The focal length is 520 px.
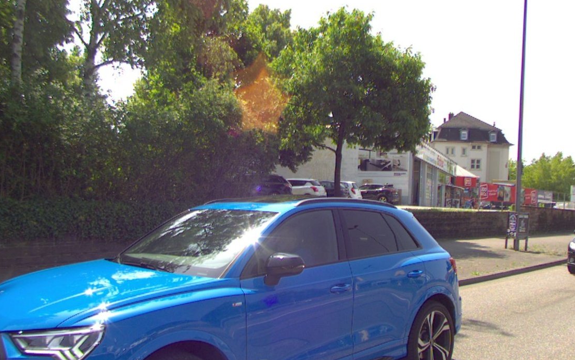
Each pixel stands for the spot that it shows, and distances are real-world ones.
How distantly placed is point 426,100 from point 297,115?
241 inches

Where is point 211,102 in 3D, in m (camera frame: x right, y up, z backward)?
(-2.00, 1.93, -13.41)

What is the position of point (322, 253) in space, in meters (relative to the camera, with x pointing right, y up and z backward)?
(0.28, -0.57, -4.14)

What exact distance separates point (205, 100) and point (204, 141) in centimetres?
102

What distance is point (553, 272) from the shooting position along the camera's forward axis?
12587 mm

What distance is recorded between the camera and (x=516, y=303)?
8.29m

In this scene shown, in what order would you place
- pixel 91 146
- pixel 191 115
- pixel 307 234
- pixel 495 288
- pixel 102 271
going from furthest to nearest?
pixel 191 115, pixel 91 146, pixel 495 288, pixel 307 234, pixel 102 271

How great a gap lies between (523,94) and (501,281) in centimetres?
943

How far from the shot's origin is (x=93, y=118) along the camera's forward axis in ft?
42.0

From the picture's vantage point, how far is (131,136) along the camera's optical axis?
11867 millimetres

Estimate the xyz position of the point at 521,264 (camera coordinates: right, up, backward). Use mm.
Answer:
(5714, -2025, -13086)

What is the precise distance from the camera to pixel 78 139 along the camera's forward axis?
36.3ft

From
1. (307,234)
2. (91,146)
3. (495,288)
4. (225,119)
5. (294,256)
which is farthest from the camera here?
(225,119)

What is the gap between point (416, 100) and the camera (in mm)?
18949

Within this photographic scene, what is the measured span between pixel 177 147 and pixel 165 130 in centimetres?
79

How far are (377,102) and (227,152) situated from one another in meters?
6.97

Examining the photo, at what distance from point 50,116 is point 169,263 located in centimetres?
794

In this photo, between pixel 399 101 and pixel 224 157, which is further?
pixel 399 101

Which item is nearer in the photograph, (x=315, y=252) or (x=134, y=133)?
(x=315, y=252)

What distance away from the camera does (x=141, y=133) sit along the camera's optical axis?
1180 cm

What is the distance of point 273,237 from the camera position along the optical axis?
141 inches

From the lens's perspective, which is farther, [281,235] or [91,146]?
[91,146]

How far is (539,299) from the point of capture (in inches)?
348
